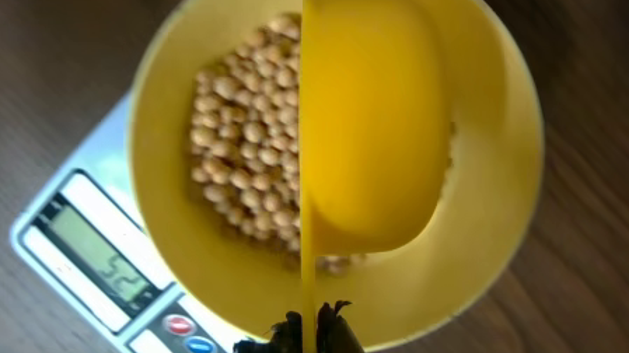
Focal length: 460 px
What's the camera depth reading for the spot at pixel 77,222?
8.0 inches
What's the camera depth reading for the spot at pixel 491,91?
5.3 inches
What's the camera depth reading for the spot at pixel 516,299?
8.7 inches
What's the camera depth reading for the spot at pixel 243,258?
6.4 inches
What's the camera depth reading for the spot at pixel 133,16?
8.1 inches
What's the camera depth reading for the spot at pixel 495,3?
7.8 inches
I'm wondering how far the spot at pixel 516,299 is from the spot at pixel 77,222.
8.3 inches
